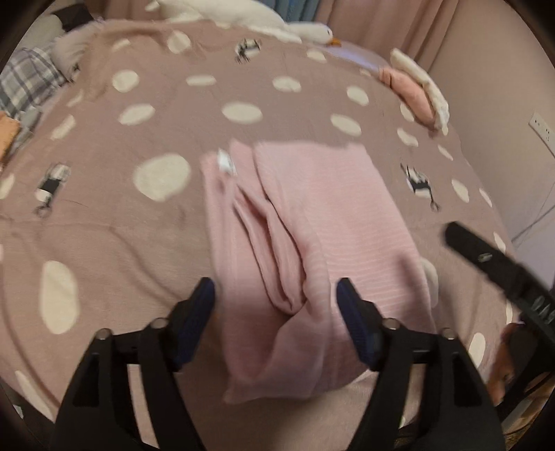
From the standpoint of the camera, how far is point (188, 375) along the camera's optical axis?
114 millimetres

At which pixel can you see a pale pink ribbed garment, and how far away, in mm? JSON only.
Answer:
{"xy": [312, 208], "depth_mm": 200}

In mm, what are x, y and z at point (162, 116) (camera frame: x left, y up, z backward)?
(190, 179, -276)

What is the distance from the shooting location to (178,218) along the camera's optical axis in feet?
0.60

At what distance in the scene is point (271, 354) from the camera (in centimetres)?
12.2

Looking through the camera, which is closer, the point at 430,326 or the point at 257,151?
the point at 430,326

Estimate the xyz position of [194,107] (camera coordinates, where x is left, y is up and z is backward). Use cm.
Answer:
(14.4, 20.4, -30.5)

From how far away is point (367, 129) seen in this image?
1.270 feet

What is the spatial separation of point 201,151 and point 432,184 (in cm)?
41.2

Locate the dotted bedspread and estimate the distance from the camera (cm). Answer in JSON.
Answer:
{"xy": [121, 236], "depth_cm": 15.9}

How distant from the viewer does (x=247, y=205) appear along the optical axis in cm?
18.4

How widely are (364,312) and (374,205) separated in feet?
0.47

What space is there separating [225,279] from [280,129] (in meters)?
0.25

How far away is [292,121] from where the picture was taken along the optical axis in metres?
0.33

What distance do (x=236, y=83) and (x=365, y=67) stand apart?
1.733ft

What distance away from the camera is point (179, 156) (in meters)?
0.23

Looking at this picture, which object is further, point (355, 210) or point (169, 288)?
point (355, 210)

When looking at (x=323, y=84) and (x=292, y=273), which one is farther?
(x=323, y=84)

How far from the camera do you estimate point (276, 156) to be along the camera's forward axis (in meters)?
0.23
